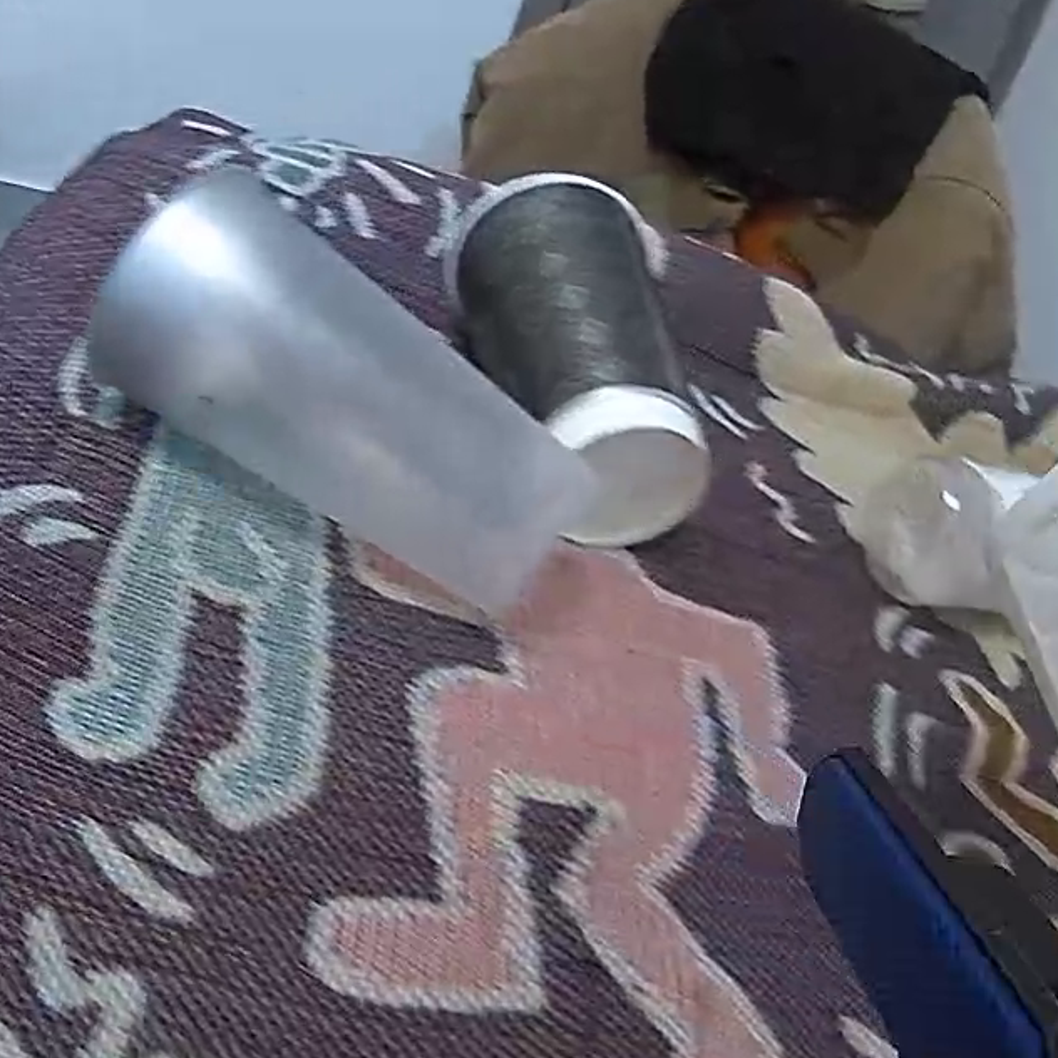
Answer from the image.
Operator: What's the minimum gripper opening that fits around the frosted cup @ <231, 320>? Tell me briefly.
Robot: About 2.7 inches, judging by the image.
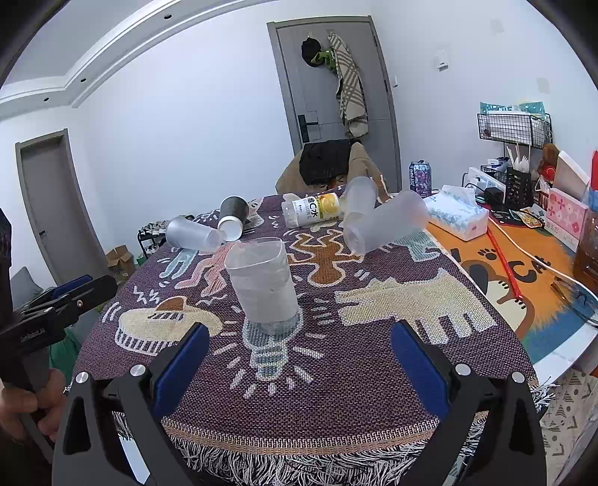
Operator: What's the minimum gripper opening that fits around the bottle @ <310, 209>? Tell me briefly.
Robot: About 2.5 inches, judging by the image.
